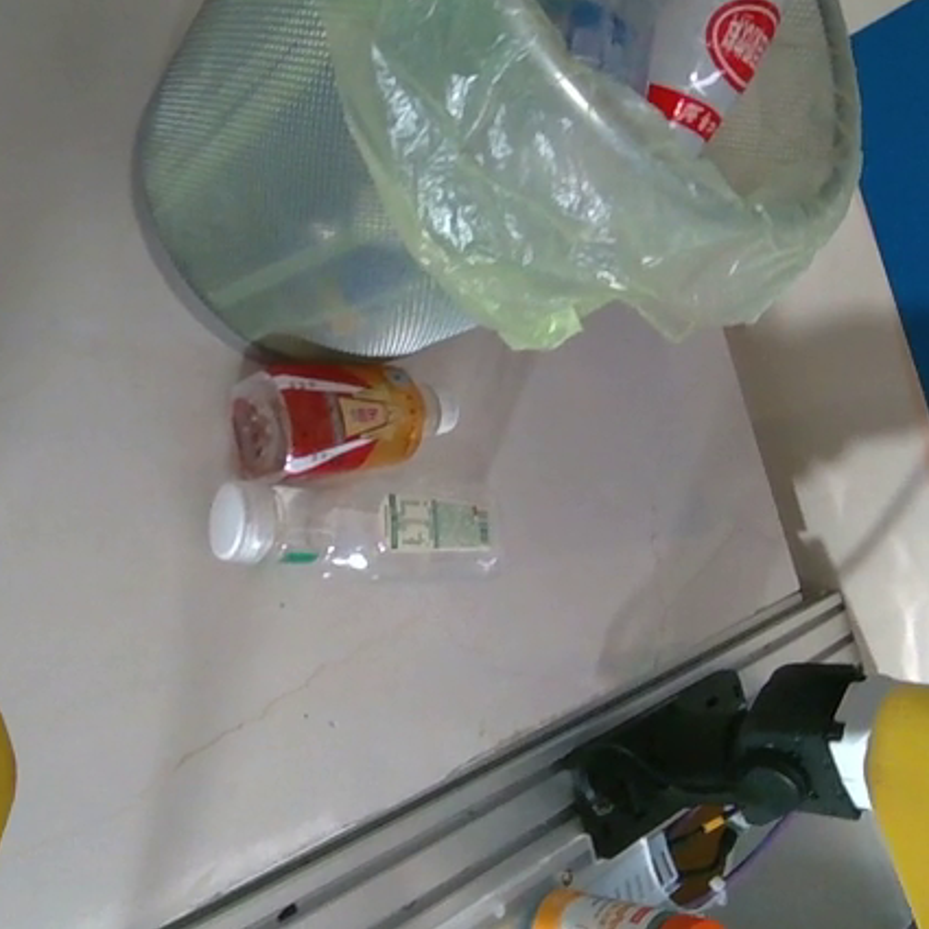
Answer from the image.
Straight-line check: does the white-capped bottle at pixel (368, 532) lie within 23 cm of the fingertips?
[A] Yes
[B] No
[B] No
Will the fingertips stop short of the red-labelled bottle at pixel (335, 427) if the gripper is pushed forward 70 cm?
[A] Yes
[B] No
[B] No
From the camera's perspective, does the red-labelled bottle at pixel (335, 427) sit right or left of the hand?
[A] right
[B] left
[B] left
